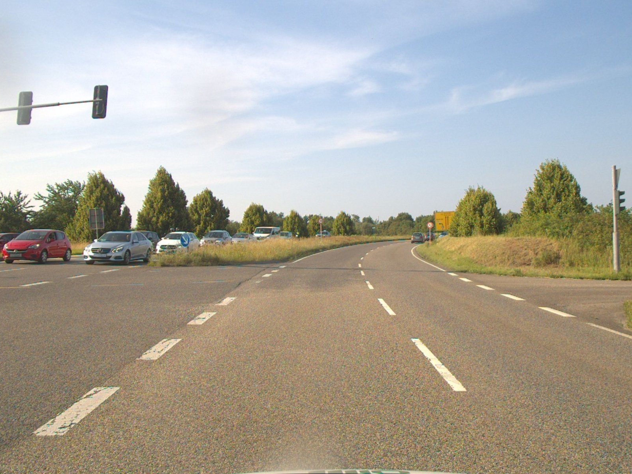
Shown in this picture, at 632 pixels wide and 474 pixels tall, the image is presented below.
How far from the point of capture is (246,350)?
8372mm

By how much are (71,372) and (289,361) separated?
2.45 meters

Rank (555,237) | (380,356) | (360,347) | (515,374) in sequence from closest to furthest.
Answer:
1. (515,374)
2. (380,356)
3. (360,347)
4. (555,237)

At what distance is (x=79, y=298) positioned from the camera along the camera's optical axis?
14.7 metres

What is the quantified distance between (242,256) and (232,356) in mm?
22355

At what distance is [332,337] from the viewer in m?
9.47

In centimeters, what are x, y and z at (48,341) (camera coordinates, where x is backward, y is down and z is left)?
(-895, 138, 372)

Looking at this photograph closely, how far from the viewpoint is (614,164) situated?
80.4 feet

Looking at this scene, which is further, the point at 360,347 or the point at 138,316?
the point at 138,316

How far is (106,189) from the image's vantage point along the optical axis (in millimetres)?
68045

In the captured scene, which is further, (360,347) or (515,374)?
(360,347)

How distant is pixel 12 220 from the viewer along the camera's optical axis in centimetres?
7423

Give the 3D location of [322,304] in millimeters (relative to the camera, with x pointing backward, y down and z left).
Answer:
(-13839, 1400, -138)

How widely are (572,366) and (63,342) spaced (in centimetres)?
658

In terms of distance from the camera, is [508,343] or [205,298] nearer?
[508,343]

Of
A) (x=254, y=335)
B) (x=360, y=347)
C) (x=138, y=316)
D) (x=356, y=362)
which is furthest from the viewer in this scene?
(x=138, y=316)

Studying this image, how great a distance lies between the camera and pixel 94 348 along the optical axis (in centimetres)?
837

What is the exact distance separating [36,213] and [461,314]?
75.4 metres

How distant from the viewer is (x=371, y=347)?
28.5 feet

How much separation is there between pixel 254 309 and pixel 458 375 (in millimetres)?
6312

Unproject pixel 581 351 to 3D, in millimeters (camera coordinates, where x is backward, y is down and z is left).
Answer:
(-8613, 1479, -3603)

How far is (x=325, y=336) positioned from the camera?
377 inches

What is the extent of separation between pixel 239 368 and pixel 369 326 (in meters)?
3.68
